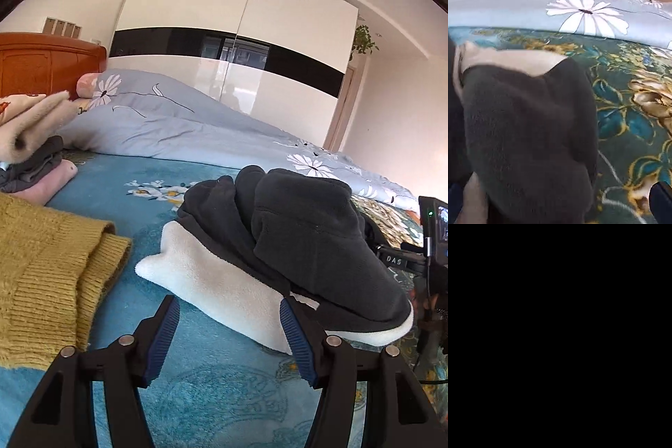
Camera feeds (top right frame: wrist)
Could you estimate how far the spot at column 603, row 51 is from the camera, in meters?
0.405m

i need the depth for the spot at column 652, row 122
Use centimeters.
25.3cm

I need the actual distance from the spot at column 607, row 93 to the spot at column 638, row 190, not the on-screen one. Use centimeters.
14.6cm

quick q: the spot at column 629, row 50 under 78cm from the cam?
yep

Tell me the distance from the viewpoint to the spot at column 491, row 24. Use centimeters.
43.6cm

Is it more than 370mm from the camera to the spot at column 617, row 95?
nope

